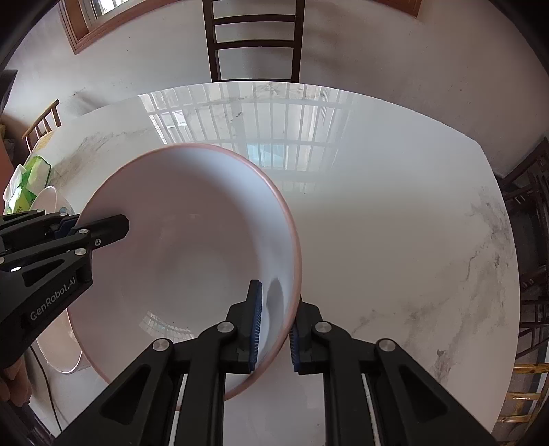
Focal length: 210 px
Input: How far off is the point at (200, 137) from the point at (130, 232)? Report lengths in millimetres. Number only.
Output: 150
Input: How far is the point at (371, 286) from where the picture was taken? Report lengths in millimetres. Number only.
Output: 166
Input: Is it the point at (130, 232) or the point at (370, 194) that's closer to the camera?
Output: point at (130, 232)
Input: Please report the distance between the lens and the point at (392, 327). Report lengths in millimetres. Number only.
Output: 151
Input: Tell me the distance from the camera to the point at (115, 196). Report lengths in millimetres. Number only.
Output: 120
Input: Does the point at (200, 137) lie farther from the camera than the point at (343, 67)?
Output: nope
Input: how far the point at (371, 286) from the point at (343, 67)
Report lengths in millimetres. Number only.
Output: 910
